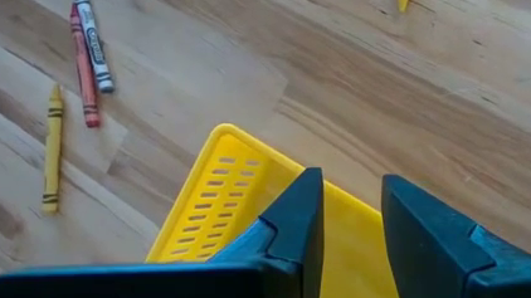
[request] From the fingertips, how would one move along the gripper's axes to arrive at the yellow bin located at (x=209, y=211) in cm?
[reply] 7.5cm left, 7.3cm down and 9.9cm forward
